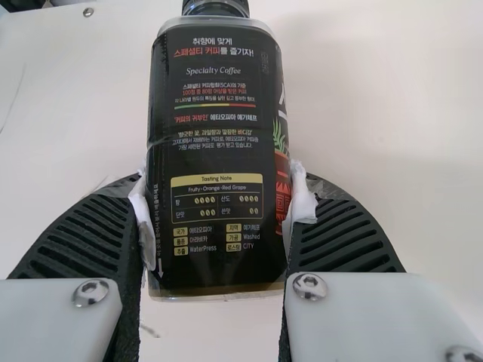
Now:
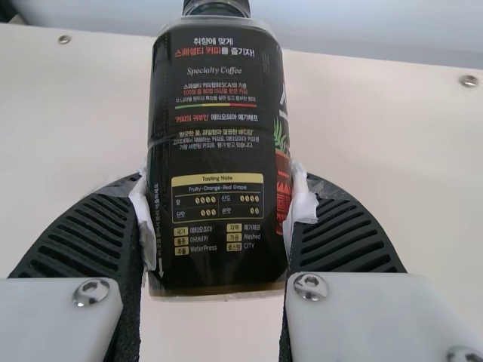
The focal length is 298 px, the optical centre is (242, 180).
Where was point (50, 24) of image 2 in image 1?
[75, 2]
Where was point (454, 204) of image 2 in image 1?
out of view
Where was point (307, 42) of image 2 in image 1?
out of view
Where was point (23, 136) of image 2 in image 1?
[59, 107]
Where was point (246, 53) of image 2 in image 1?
moved
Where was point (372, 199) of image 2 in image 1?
[436, 124]
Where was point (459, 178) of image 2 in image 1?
out of view
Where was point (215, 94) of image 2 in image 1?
moved
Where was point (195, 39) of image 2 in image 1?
moved
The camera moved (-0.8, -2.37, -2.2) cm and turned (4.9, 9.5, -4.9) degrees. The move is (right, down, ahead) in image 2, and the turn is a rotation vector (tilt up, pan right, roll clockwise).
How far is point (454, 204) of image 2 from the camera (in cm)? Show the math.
Same point in image 1: out of view, so can't triangulate
Depth ≈ 21.6 cm
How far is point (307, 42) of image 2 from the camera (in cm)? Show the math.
Same point in image 1: out of view, so can't triangulate
Depth ≈ 34.7 cm
